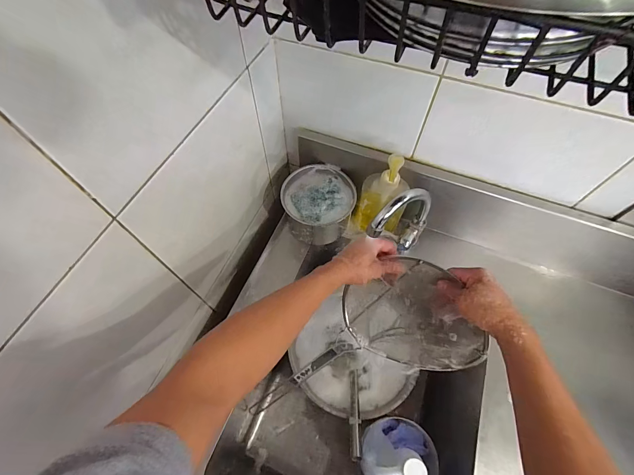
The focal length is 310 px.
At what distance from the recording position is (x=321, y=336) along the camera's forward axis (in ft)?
2.763

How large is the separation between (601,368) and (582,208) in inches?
12.52

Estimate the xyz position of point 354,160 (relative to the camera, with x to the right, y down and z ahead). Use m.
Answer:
(0.086, -0.175, 0.697)

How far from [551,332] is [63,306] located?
82.1 centimetres

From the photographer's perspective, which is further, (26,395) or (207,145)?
(207,145)

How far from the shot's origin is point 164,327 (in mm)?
507

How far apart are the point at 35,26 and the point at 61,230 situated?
0.549ft

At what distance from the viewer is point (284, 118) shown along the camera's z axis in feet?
2.182

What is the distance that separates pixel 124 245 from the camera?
14.48 inches

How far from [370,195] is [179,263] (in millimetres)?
397

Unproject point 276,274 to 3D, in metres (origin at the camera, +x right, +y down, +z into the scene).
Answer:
(-0.094, 0.085, 0.703)

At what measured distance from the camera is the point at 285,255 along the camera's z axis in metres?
0.722

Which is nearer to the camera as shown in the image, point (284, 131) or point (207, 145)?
point (207, 145)

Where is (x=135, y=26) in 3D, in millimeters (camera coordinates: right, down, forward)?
(-172, -200, 289)

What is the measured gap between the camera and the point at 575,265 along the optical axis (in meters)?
0.677

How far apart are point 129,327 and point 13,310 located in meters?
0.157

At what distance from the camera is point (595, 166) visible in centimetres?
49.6

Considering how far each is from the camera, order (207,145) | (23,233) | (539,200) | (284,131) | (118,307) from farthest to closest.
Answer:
(284,131) → (539,200) → (207,145) → (118,307) → (23,233)

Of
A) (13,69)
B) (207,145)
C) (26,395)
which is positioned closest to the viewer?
(13,69)

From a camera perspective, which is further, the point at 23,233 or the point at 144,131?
the point at 144,131

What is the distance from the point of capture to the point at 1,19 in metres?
0.206

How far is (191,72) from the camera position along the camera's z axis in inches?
14.61

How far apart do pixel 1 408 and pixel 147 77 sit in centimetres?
35.6
